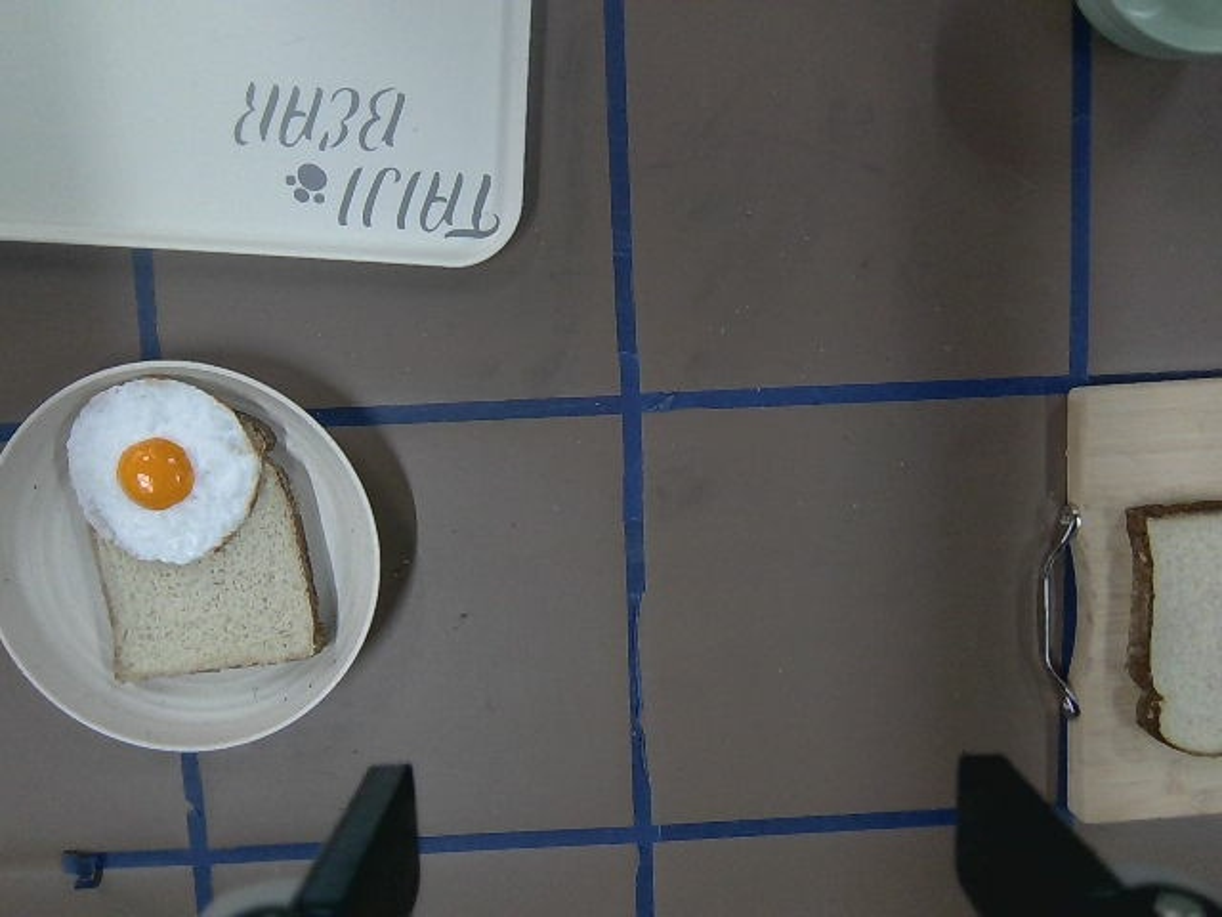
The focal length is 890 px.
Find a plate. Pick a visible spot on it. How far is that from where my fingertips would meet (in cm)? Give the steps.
Where the fingertips would meet: at (680, 778), depth ~ 16.0 cm
Plate: at (52, 606), depth ~ 45.8 cm
Forward = object depth - fingertip depth = 45.8 - 16.0 = 29.8 cm
Right of the fingertips ~ -30.3 cm
Down from the fingertips ~ 1.9 cm
Distance = sqrt(forward**2 + right**2 + down**2) = sqrt(29.8**2 + (-30.3)**2 + 1.9**2) = 42.5 cm
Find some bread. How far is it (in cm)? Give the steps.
Position in the image: (1177, 539)
Edges: (1174, 505), (1174, 746)
Apparent size = 746 - 505 = 241 px
True size ~ 12.8 cm
Distance from the camera = focal length * true size / apparent size = 890 * 12.8 / 241 = 47.3 cm
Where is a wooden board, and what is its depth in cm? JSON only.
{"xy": [1142, 440], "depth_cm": 45.7}
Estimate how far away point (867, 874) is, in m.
0.50
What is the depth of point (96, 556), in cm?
44.8
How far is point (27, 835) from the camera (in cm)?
48.5
